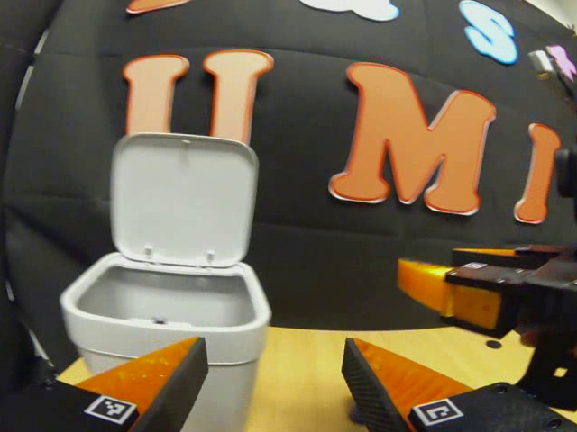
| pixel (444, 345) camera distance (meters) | 0.626 |
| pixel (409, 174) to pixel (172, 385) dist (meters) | 0.581 |
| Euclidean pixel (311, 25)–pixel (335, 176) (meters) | 0.384 |
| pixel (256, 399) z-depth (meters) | 0.440 |
